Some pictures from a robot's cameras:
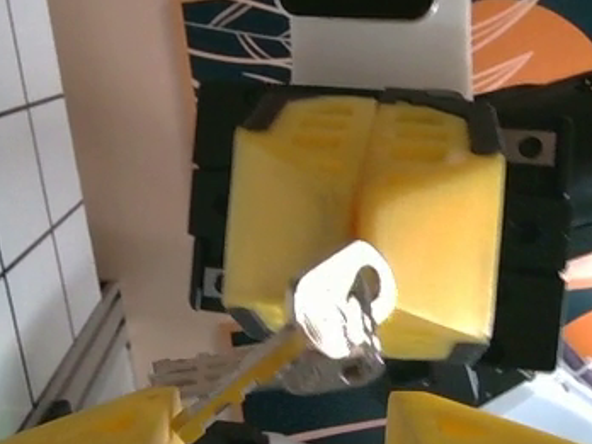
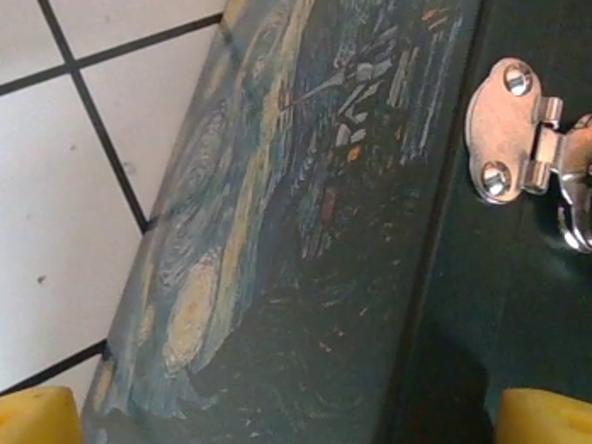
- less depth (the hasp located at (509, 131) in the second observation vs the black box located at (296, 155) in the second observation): the hasp
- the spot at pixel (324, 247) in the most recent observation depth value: 11.9 centimeters
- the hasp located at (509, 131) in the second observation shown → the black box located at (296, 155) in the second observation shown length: 5.5 centimeters
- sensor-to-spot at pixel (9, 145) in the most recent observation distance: 23.8 centimeters
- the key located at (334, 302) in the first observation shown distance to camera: 9.8 centimeters
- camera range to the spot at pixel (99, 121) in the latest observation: 25.2 centimeters
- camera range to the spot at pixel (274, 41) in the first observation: 66.1 centimeters
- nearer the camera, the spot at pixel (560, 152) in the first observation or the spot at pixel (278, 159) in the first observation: the spot at pixel (278, 159) in the first observation
